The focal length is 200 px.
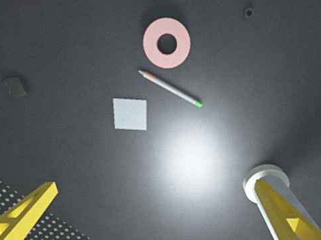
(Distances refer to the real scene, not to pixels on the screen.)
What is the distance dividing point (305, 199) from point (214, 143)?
0.26m

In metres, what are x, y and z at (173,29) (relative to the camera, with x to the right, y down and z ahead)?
(0.020, -0.134, 0.289)

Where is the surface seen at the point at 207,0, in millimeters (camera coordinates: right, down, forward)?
(70, -179, 287)

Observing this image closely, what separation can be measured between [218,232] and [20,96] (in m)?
0.51

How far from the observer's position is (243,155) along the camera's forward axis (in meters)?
0.38

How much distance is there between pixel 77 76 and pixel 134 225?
0.36 m

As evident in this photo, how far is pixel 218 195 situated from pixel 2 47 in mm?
482

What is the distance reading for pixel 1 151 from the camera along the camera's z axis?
16.41 inches

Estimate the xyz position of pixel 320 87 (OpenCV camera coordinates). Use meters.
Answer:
(0.283, -0.058, 0.319)

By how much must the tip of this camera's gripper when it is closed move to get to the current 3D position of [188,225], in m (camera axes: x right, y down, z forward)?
(0.072, 0.219, 0.360)

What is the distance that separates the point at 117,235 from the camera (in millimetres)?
490

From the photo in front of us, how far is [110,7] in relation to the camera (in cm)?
30.3

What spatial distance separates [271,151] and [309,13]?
0.25 m

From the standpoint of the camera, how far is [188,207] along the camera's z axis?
0.44 metres

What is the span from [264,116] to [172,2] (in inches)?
9.87

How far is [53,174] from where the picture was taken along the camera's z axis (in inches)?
16.97

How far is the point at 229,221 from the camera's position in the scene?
452 mm

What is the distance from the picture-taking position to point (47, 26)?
0.32m

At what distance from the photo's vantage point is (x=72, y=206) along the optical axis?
1.515ft
